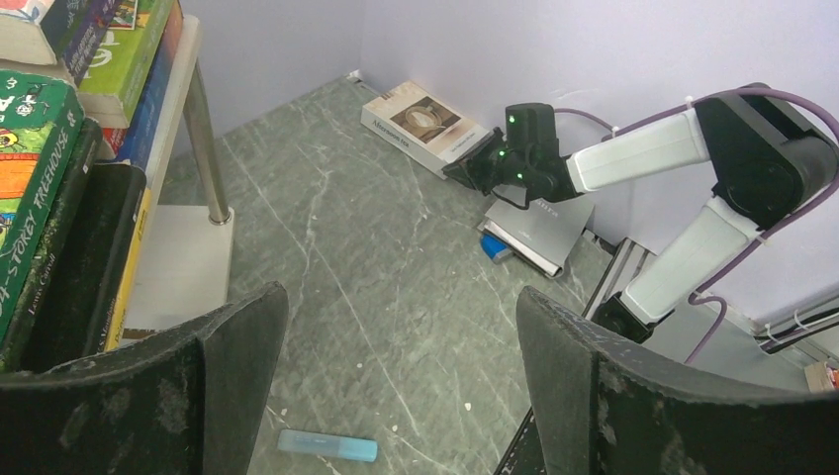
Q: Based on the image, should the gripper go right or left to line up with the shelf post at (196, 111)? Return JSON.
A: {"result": "left"}
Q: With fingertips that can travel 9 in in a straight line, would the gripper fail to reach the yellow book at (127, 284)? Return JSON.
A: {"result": false}
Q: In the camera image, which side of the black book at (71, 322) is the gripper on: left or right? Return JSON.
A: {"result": "right"}
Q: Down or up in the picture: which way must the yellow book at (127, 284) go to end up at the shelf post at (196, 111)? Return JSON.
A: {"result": "up"}
